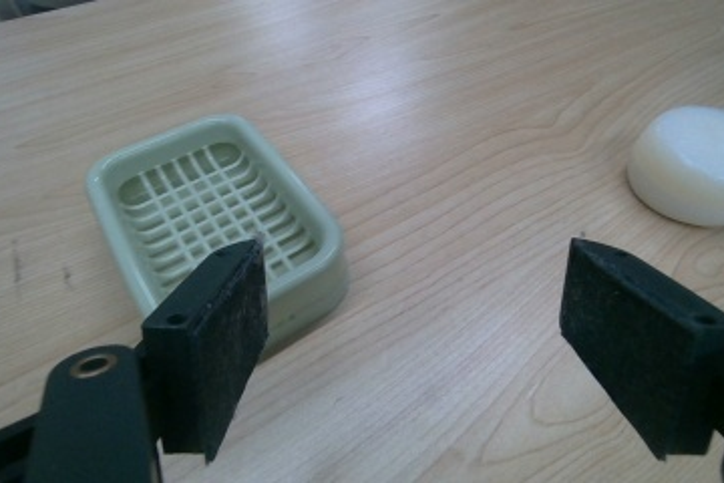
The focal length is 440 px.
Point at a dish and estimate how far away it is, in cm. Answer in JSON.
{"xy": [214, 216], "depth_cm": 21.0}
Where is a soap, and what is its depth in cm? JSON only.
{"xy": [708, 164], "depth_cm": 20.8}
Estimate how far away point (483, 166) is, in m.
0.257
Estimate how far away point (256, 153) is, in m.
0.220
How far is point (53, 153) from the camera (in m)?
0.263
